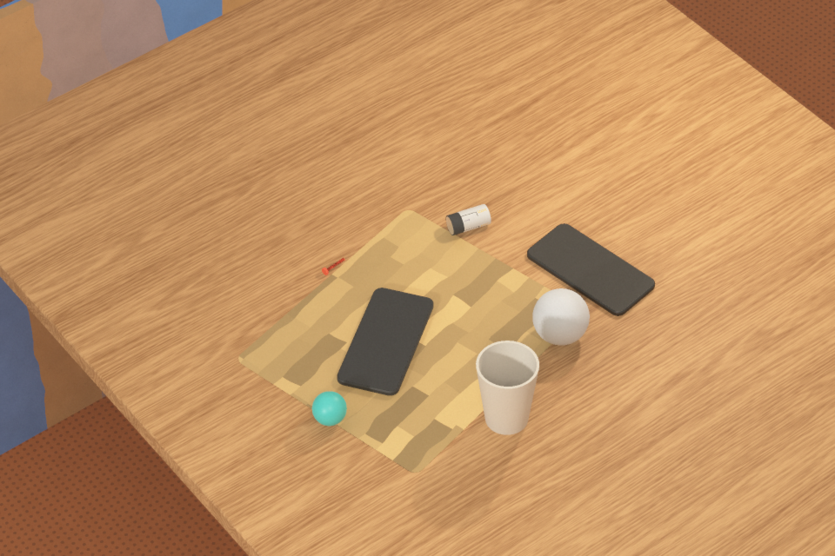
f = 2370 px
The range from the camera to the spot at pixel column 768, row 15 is 13.4 ft.
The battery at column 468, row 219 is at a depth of 9.5 ft.
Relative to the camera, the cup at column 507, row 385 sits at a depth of 8.9 ft.
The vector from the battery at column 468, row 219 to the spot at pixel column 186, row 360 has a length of 1.3 ft.
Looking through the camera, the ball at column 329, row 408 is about 8.8 ft away.
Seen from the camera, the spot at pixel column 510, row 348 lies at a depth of 8.8 ft.
